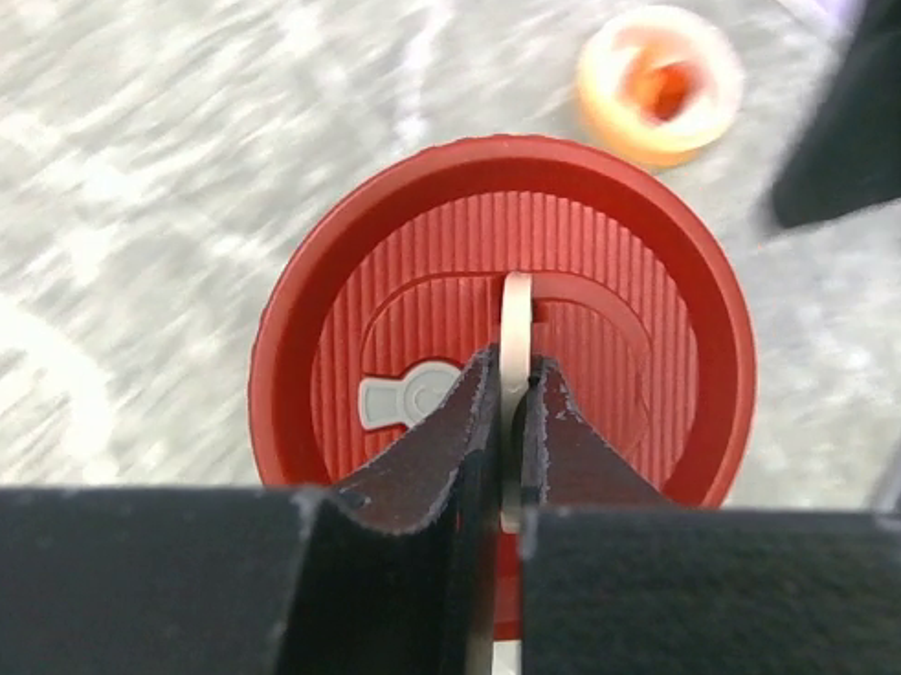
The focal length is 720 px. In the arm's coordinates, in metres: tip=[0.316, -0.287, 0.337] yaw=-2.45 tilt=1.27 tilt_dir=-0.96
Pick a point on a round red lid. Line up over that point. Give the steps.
Round red lid: pixel (645, 299)
Spot straight below the gripper: (521, 368)
Gap right in the picture ≈ 0.029 m
Gap up in the picture ≈ 0.019 m
Picture right, in the arm's axes = (cos(yaw), sin(yaw)) = (cos(-2.45), sin(-2.45)) = (-0.770, -0.638)
Picture up, in the arm's axes = (-sin(yaw), cos(yaw)) = (0.638, -0.770)
Move = gap right · picture right + gap up · picture up = 0.029 · (-0.770, -0.638) + 0.019 · (0.638, -0.770) = (-0.010, -0.033) m
New position = tip + move = (0.316, -0.287) + (-0.010, -0.033) = (0.306, -0.320) m
Distance to move = √((-0.010)² + (-0.033)²) = 0.034 m
Lined up already (within 0.02 m)? 0.034 ≥ 0.02, so no
